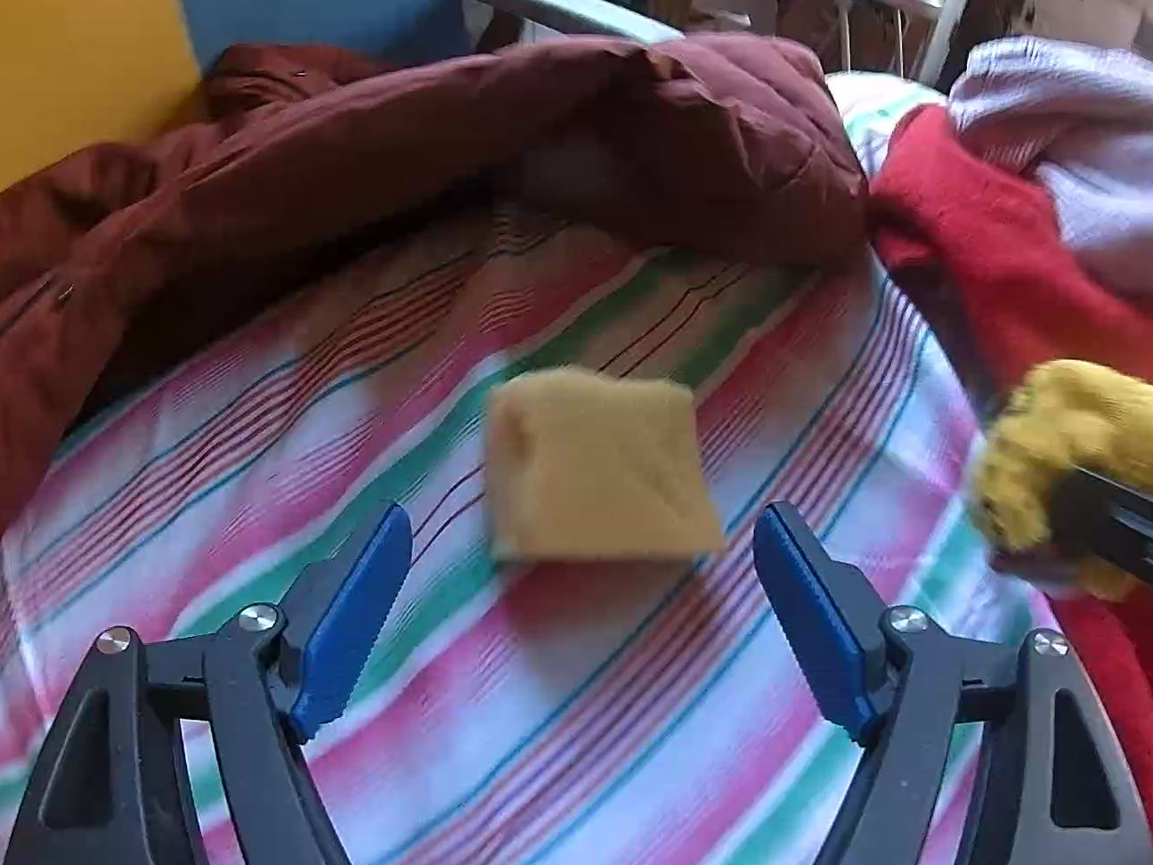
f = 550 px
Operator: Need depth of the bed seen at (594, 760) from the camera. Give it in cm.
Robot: 13.1
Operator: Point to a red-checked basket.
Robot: red-checked basket not visible
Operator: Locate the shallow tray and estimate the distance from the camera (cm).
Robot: can't see any shallow tray
